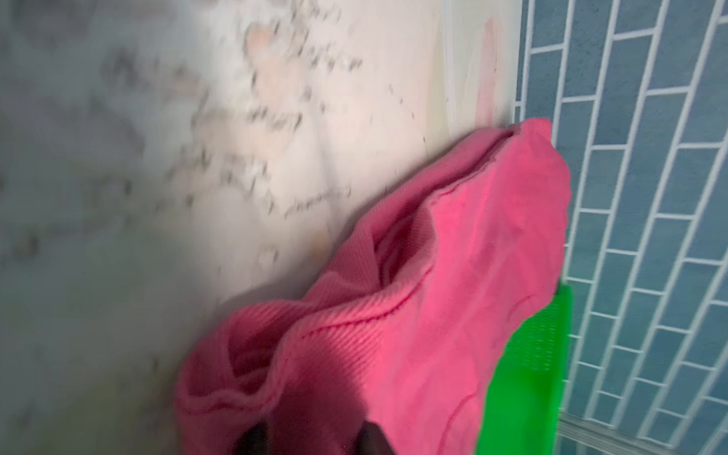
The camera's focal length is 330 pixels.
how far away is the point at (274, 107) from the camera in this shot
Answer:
approx. 9.6 centimetres
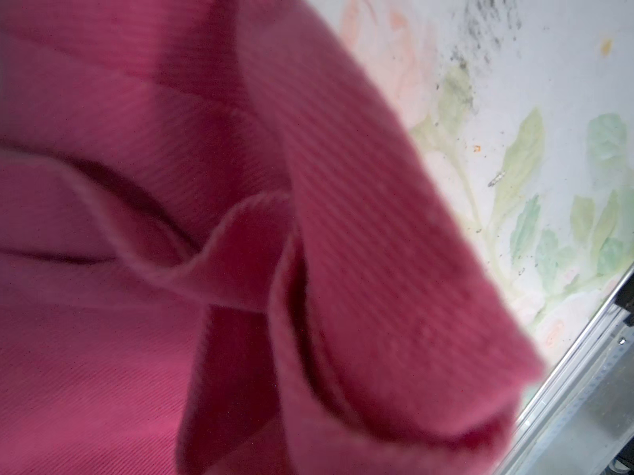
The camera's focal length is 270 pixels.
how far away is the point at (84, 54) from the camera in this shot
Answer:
approx. 6.8 centimetres
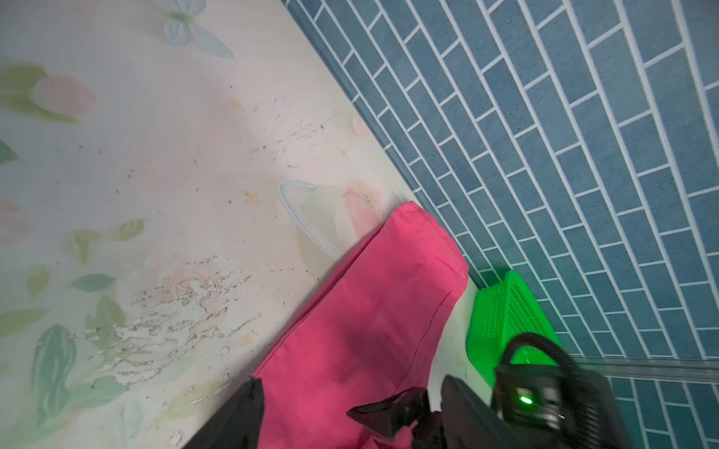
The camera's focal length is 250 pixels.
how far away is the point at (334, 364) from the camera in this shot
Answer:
approx. 33.5 centimetres
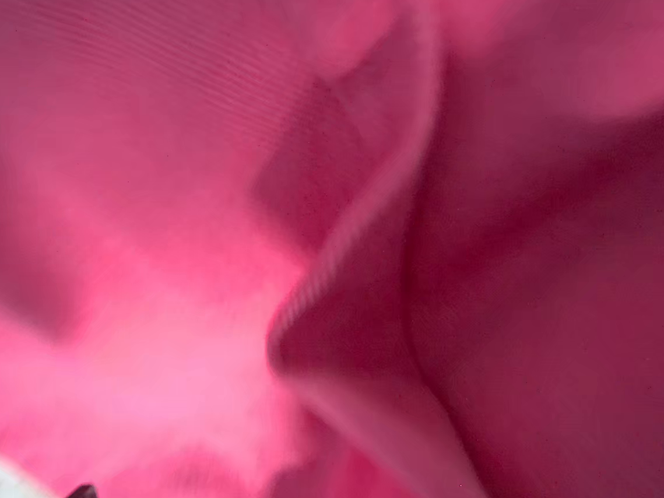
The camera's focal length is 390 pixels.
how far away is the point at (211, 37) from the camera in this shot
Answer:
approx. 7.9 centimetres
